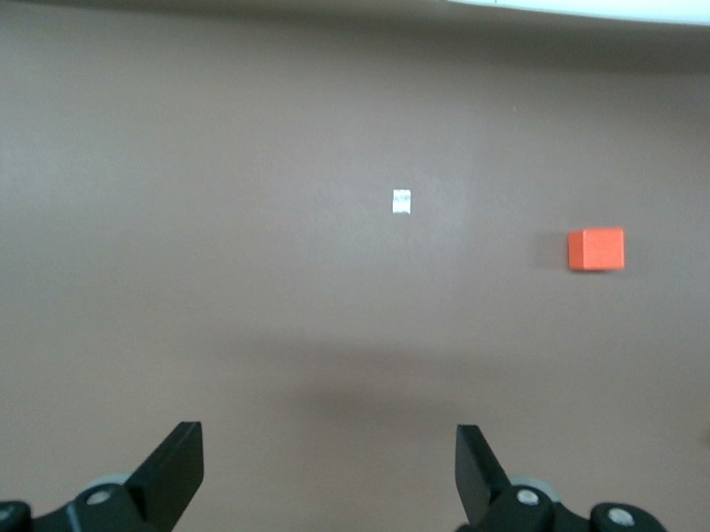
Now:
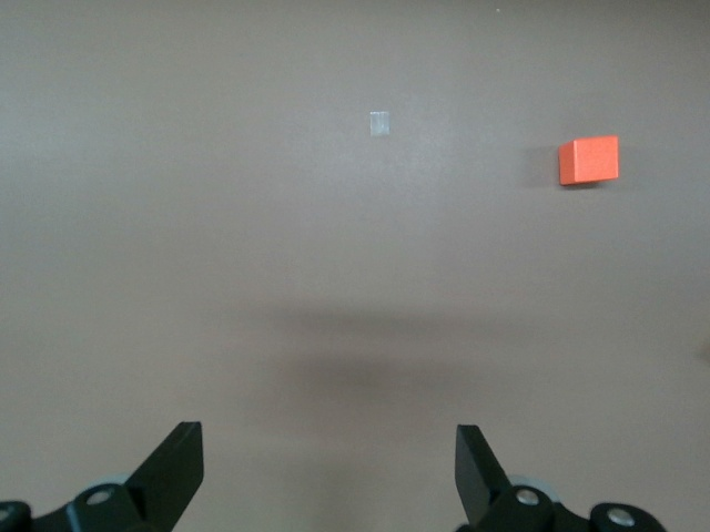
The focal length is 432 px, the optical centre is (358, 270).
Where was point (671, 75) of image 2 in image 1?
[671, 178]
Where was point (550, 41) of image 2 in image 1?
[563, 139]
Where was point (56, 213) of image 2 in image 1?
[83, 261]
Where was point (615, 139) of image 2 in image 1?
[621, 232]
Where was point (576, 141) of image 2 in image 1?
[585, 230]
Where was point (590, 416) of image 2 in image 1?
[594, 497]
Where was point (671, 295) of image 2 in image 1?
[673, 381]
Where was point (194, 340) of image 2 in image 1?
[205, 396]
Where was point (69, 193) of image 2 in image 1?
[98, 243]
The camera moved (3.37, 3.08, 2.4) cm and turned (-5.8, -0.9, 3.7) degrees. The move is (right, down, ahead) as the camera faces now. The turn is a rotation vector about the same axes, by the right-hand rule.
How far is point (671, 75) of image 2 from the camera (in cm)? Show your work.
In image 1: (671, 178)
Lens distortion: small
With the camera's turn undone = (671, 178) rotated by (5.8, 0.9, -3.7) degrees = (683, 108)
Parallax in y = 108 - 75 = 33 px
Pixels from centre = 108 - 270 = -162 px
Depth = (focal length * move down - pixels from centre * move ahead) / parallax = (432 * 3.08 - (-162) * 2.4) / 33 = (1330.56 - (-388.8)) / 33 = 1719.36 / 33 = 52.1 cm
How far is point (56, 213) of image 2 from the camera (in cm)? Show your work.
In image 1: (83, 261)
Lens distortion: small
With the camera's turn undone = (83, 261) rotated by (5.8, 0.9, -3.7) degrees = (90, 235)
Parallax in x = 90 - 56 = 34 px
Pixels from centre = 90 - 358 = -268 px
Depth = (focal length * move right - pixels from centre * move ahead) / parallax = (432 * 3.37 - (-268) * 2.4) / 34 = (1455.84 - (-643.2)) / 34 = 2099.04 / 34 = 61.7 cm
